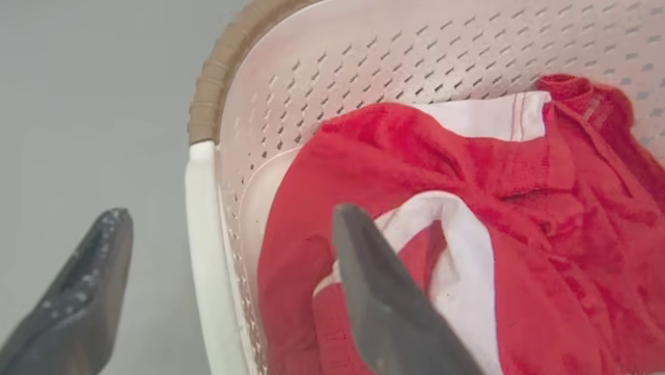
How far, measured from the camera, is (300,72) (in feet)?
0.801

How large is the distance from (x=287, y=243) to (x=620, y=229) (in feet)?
0.576

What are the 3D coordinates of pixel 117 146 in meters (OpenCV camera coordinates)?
(-0.147, -0.029, 0.334)

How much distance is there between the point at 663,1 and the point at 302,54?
0.186 meters

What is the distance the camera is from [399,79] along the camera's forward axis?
298mm

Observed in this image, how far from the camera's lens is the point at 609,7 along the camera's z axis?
0.279 m

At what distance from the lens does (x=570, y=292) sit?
26.2 centimetres

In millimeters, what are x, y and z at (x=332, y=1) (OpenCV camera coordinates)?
(0, -75, 208)

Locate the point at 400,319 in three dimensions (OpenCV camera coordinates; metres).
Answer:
(0.010, 0.019, 0.076)

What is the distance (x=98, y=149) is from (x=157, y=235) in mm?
74

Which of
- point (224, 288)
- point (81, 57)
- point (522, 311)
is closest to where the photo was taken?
point (224, 288)

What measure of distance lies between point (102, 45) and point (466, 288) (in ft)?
0.947

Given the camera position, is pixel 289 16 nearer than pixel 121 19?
Yes

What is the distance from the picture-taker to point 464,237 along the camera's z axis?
26.5 cm

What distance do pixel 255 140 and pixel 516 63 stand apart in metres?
0.161

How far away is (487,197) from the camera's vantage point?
28.6 cm

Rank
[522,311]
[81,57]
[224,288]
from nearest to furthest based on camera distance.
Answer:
[224,288], [522,311], [81,57]

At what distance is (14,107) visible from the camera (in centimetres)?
32.7

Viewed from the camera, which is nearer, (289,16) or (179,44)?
(289,16)

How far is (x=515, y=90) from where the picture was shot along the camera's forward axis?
1.133 ft

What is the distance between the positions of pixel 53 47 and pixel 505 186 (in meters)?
0.313

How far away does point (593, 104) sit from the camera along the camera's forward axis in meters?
0.331

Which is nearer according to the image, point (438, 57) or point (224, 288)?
point (224, 288)
